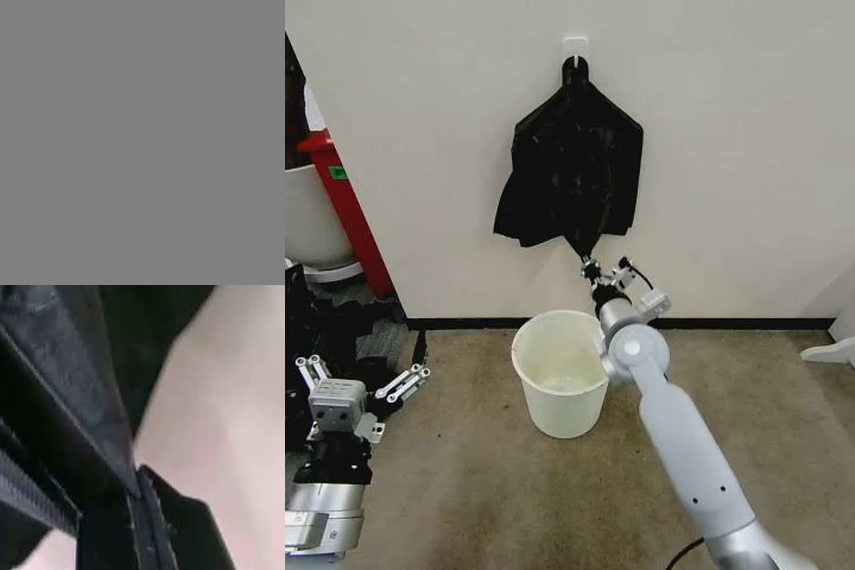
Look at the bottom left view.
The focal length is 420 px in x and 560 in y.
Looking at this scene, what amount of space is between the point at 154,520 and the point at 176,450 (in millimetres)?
275

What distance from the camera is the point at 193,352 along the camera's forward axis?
0.35 meters

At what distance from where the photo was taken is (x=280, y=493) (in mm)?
413

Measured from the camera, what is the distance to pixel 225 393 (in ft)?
1.21

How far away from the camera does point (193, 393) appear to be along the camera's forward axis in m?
0.37

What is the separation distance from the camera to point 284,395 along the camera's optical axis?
0.37 metres

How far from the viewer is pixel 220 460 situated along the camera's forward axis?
39.6cm

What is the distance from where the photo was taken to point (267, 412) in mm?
376

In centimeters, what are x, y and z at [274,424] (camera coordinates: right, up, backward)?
(11.2, 0.1, -38.0)

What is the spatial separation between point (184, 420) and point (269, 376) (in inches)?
2.88

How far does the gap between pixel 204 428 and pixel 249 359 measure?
5.8cm

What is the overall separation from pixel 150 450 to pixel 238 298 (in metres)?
0.12

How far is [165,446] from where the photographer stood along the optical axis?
390 millimetres

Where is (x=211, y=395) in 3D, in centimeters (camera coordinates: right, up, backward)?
(5.7, 1.9, -36.9)

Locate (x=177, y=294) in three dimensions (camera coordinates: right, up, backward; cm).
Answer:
(2.4, 7.1, -31.7)

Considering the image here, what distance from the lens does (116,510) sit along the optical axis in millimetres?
121
